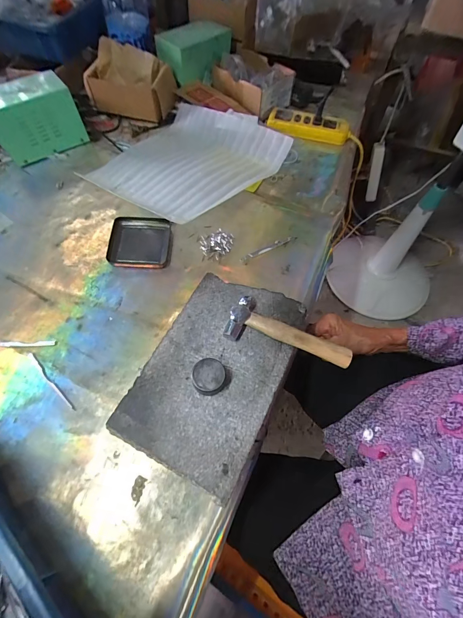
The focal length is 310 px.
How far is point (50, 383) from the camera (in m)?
0.401
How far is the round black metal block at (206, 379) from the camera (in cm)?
34.6
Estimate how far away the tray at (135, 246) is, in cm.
51.6
